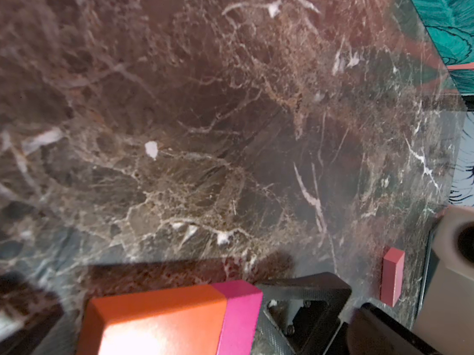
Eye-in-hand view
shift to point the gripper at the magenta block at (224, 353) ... 0.9 centimetres right, 4.9 centimetres down.
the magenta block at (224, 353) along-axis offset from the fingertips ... 2.1 centimetres.
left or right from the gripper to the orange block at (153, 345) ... Left.
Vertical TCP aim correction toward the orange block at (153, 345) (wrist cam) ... Down.
